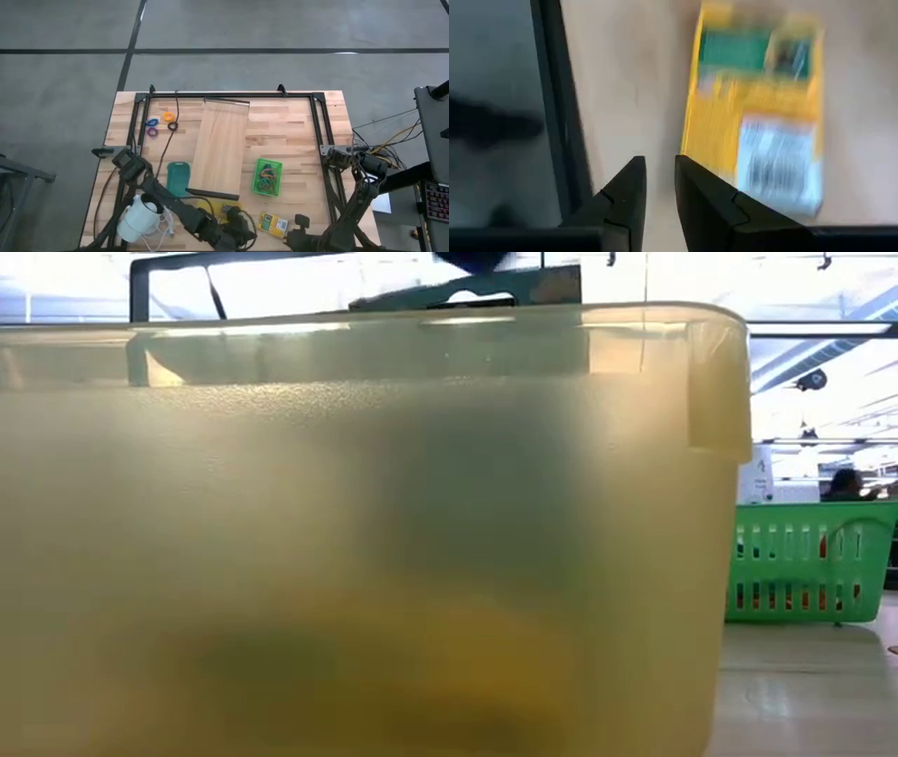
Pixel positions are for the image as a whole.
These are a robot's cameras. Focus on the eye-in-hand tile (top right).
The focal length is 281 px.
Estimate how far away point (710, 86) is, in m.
0.16
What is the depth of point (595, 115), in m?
0.17
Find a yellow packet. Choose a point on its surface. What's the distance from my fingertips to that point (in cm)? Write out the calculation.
Where the fingertips would meet: at (668, 173), depth ≈ 10.9 cm
Yellow packet: at (756, 99), depth ≈ 15.8 cm
Ahead = object depth − fingertip depth = 15.8 − 10.9 = 4.9 cm
Right of the fingertips ≈ 5.5 cm
Down from the fingertips ≈ -3.3 cm
Distance = √(ahead² + right² + down²) = √(4.9² + 5.5² + (-3.3)²) = 8.1 cm
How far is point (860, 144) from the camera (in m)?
0.15
